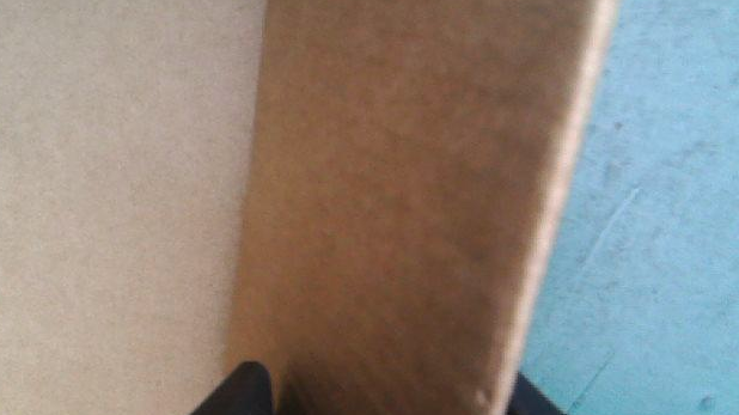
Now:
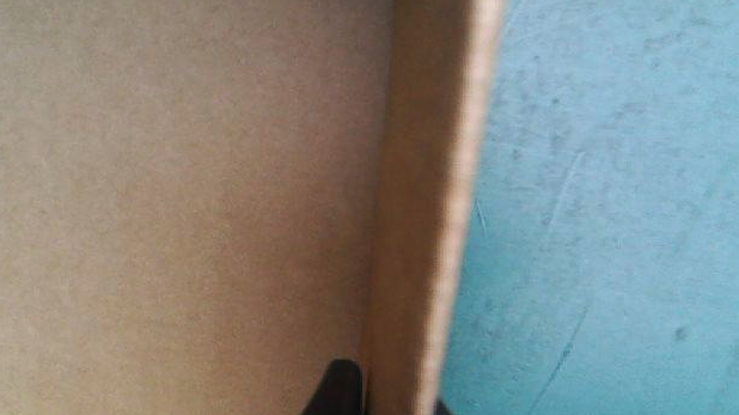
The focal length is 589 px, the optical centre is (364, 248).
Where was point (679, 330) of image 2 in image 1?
[705, 400]
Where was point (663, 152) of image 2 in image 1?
[728, 203]
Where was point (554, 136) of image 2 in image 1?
[609, 165]
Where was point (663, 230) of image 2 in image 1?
[710, 289]
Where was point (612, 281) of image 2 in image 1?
[642, 336]
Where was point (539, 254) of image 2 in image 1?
[567, 293]
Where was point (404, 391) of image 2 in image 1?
on the gripper
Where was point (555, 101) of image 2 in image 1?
[618, 125]
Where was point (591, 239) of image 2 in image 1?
[628, 286]
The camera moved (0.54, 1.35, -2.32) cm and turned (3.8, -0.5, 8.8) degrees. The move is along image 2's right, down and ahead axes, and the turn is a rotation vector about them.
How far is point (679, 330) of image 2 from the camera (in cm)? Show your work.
In image 1: (705, 400)
Lens distortion: small
Corrected for the turn = (705, 400) rotated by (-3.8, 0.5, -8.8) degrees = (740, 387)
Parallax in x = 740 − 679 = 61 px
Pixels from centre = 740 − 364 = 376 px
Depth = (focal length × move right − pixels from centre × move ahead) ÷ parallax = (589 × 0.54 − 376 × (-2.32)) ÷ 61 = (318.06 − (-872.32)) ÷ 61 = 1190.38 ÷ 61 = 19.5 cm
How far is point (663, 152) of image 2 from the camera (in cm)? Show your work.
In image 1: (728, 203)
Lens distortion: small
Corrected for the turn = (728, 203) rotated by (-3.8, 0.5, -8.8) degrees = (725, 186)
Parallax in x = 725 − 663 = 62 px
Pixels from centre = 725 − 364 = 361 px
Depth = (focal length × move right − pixels from centre × move ahead) ÷ parallax = (589 × 0.54 − 361 × (-2.32)) ÷ 62 = (318.06 − (-837.52)) ÷ 62 = 1155.58 ÷ 62 = 18.6 cm
